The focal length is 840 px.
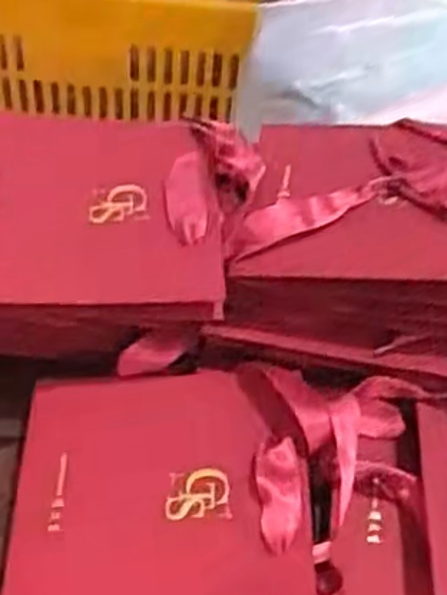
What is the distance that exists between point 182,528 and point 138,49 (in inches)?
31.96

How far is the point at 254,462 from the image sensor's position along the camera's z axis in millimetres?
396

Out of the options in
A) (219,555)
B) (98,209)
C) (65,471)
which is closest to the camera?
(219,555)

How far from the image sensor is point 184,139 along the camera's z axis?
0.483 meters

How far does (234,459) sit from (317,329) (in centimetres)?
8.5

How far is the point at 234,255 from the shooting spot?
1.438ft

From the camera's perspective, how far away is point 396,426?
1.448 feet

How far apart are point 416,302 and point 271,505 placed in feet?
0.418

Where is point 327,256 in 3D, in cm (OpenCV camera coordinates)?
(5.4, -2.1, 44.1)

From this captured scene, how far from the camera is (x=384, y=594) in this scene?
0.382 m

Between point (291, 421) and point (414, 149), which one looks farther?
point (414, 149)

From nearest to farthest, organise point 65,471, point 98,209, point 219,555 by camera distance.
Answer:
point 219,555 → point 65,471 → point 98,209

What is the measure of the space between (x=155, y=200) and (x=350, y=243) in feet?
0.347

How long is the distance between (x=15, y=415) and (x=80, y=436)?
0.160ft

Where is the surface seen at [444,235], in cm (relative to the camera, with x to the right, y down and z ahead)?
(11.4, -3.1, 44.2)

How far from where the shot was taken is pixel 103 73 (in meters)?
1.105

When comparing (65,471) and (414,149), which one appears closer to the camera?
(65,471)

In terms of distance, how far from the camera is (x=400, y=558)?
0.396m

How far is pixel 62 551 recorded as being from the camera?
378mm

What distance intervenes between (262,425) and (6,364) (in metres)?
0.150

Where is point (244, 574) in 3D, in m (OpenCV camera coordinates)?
(0.009, 0.121, 0.357)

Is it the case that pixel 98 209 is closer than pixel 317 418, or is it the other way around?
pixel 317 418

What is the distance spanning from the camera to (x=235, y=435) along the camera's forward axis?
0.408 m
